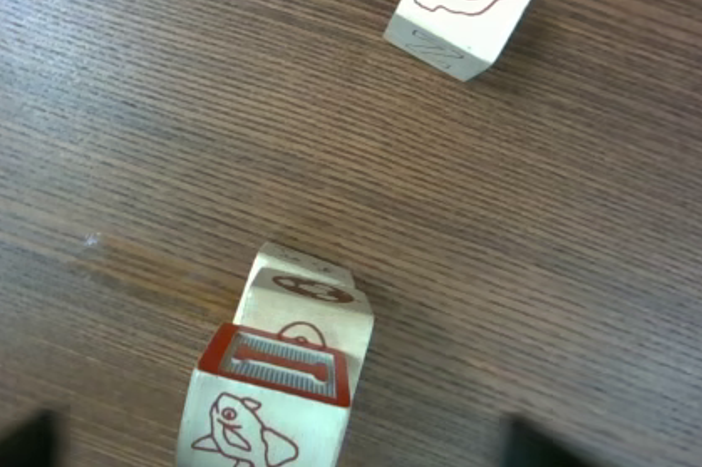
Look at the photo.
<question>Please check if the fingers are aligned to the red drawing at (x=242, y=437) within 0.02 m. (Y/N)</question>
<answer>Y.</answer>
